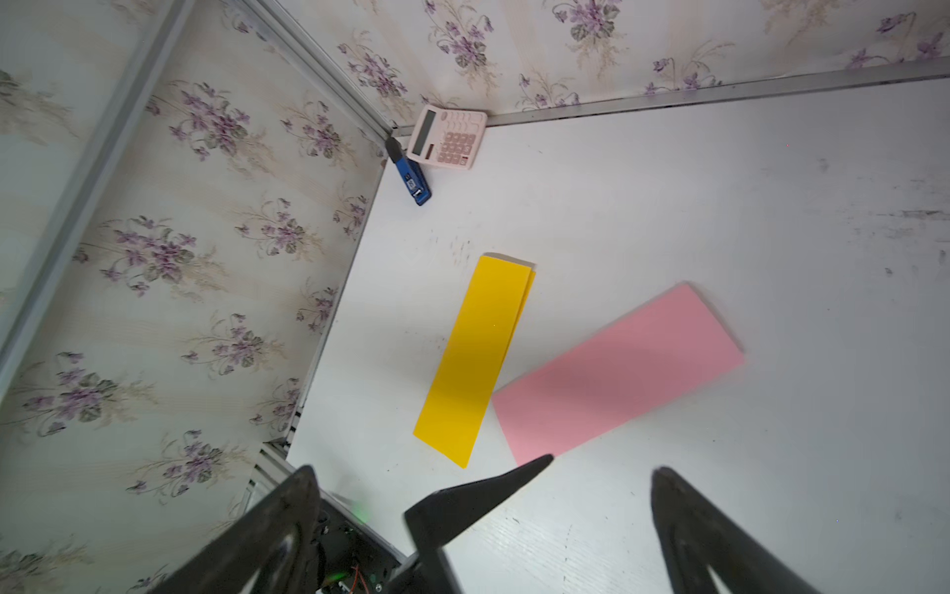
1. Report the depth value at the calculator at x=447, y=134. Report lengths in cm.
67.9 centimetres
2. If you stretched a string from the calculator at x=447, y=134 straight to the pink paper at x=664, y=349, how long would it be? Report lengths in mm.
540 millimetres
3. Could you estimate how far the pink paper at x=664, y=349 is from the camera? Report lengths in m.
0.412 metres
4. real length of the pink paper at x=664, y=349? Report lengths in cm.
30.2 centimetres
